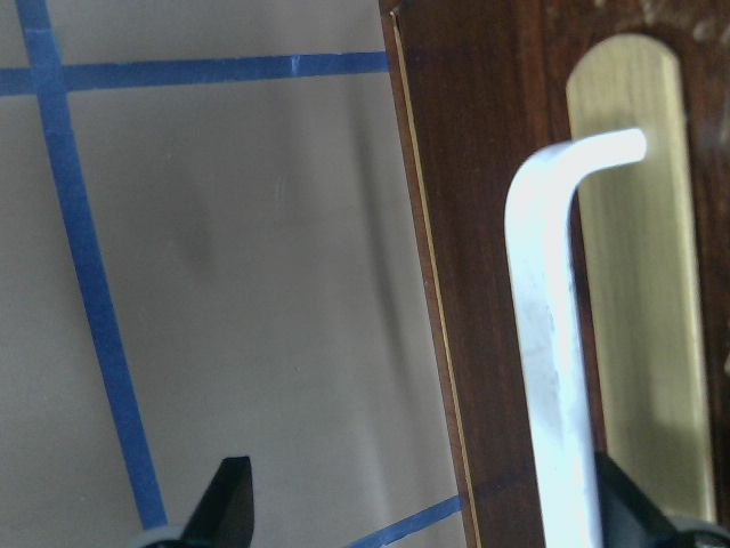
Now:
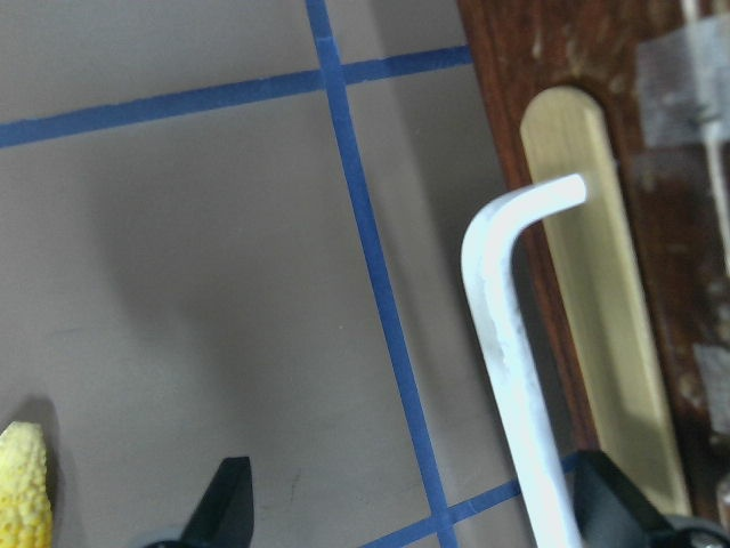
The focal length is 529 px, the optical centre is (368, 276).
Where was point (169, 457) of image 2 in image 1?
out of view
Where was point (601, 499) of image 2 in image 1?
on the gripper
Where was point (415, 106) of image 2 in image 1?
[170, 126]
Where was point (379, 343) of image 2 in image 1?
[104, 415]
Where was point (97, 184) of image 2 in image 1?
out of view
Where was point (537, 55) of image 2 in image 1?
moved
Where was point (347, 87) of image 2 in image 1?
[72, 94]
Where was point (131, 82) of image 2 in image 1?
out of view
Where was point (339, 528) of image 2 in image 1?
out of view
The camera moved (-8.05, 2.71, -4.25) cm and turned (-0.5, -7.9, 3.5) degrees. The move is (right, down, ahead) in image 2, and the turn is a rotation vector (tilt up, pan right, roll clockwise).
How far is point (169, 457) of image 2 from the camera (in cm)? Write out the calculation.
Same point in image 1: out of view, so can't triangulate
Depth by eye ~ 24.8 cm
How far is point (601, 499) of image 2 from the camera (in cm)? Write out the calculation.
Same point in image 1: it moves with the camera, so can't triangulate
Depth by eye ~ 12.8 cm
